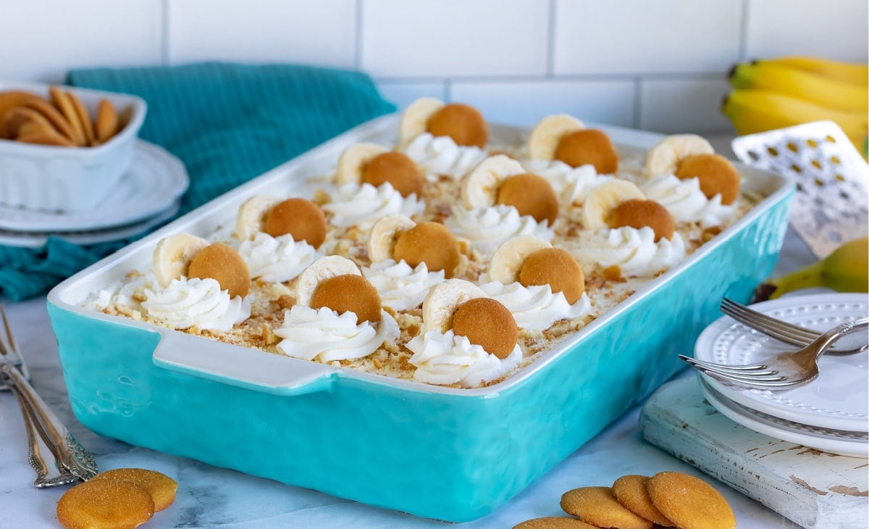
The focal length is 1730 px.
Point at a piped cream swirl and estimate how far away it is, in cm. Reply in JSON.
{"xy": [331, 334], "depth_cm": 89.9}
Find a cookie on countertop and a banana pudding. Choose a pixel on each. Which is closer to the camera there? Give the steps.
Cookie on countertop: at (146, 482), depth: about 87.9 cm
Banana pudding: at (439, 251), depth: about 99.1 cm
Depths: 87.9 < 99.1
Closer: cookie on countertop
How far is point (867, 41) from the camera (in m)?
1.422
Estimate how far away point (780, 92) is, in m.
1.312
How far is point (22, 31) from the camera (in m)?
1.270
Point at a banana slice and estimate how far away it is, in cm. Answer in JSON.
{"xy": [447, 303], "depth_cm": 89.1}
